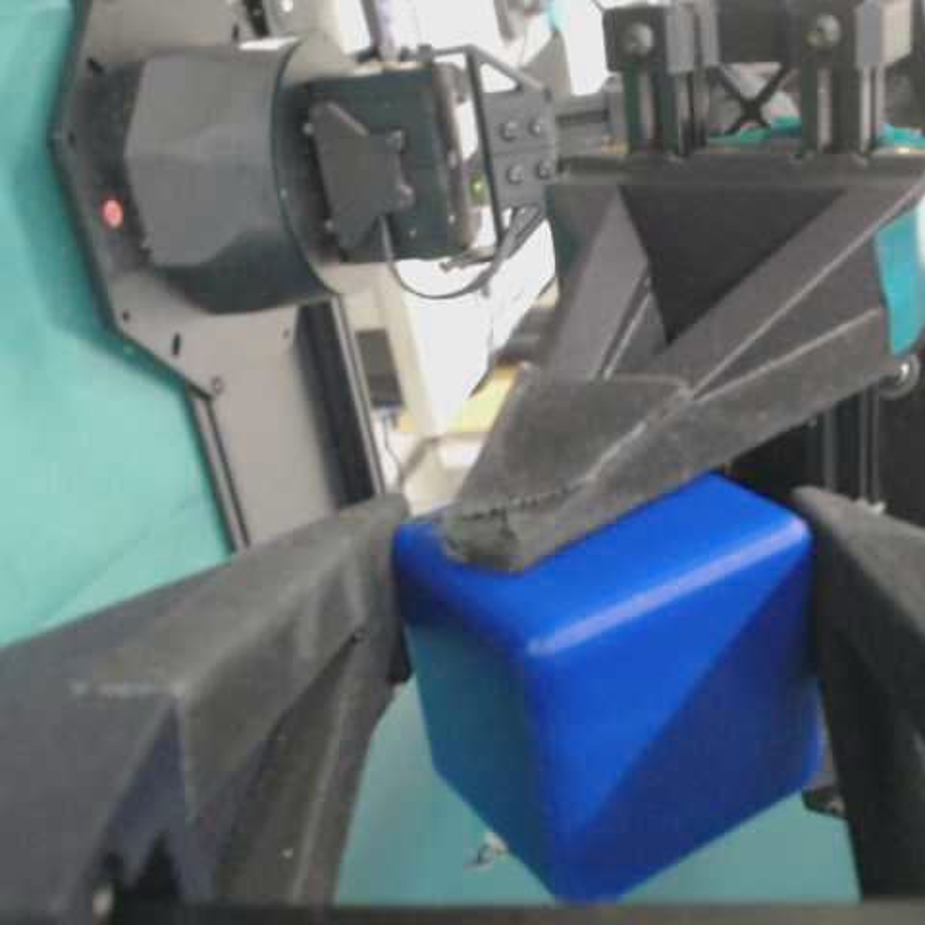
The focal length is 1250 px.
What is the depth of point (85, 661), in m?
0.095
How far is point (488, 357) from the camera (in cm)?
101.3
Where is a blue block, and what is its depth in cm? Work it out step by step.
Location: (619, 692)
Endpoints: (600, 533), (655, 872)
Size in pixels = √((655 − 600)² + (872 − 533)²) = 343 px
True size ≈ 4.1 cm
Depth = focal length × true size ÷ size in pixels = 1250 × 4.1 ÷ 343 = 14.9 cm
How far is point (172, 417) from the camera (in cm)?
59.1
